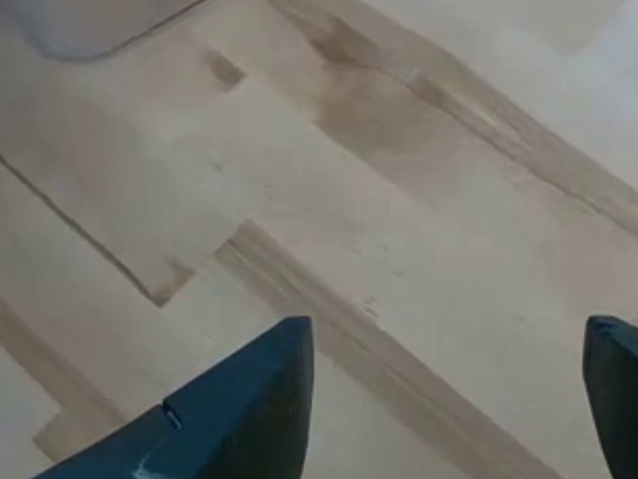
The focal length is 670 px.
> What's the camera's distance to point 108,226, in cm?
25.2 centimeters
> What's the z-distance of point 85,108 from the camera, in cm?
27.2 centimeters
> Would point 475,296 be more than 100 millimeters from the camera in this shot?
Yes
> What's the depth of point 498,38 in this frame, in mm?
266 millimeters
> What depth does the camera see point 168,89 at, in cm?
27.1 centimeters
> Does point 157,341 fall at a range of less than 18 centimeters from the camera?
No
